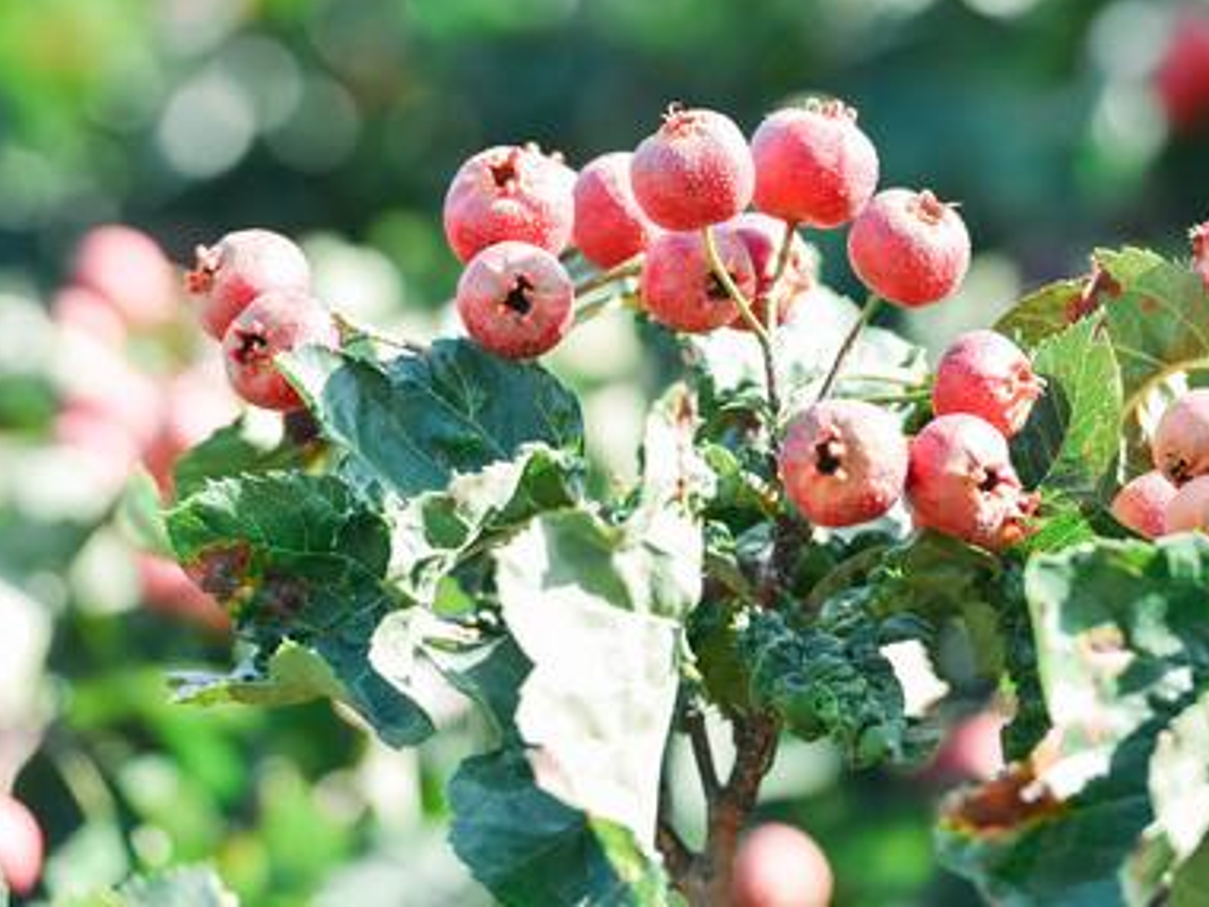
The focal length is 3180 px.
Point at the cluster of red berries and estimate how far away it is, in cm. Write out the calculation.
Position in the image: (693, 223)
Edges: (452, 242), (953, 210)
Size in pixels = √((953 - 452)² + (242 - 210)²) = 502 px
True size ≈ 7.3 cm
Depth = focal length × true size / size in pixels = 3180 × 7.3 / 502 = 46.2 cm
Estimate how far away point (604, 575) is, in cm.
41.4
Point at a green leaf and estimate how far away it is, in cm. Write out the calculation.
Position in the image: (436, 410)
Edges: (303, 394), (582, 423)
Size in pixels = √((582 - 303)² + (423 - 394)²) = 281 px
True size ≈ 4.0 cm
Depth = focal length × true size / size in pixels = 3180 × 4.0 / 281 = 45.3 cm
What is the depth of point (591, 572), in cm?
41.4
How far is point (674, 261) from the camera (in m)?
0.463
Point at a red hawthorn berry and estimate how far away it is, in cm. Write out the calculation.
Position in the image: (509, 201)
Edges: (445, 214), (572, 188)
Size in pixels = √((572 - 445)² + (214 - 188)²) = 130 px
True size ≈ 1.9 cm
Depth = focal length × true size / size in pixels = 3180 × 1.9 / 130 = 46.5 cm
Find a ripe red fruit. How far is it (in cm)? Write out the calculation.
Position in the image: (966, 483)
Edges: (924, 426), (1013, 540)
Size in pixels = √((1013 - 924)² + (540 - 426)²) = 145 px
True size ≈ 2.0 cm
Depth = focal length × true size / size in pixels = 3180 × 2.0 / 145 = 43.9 cm
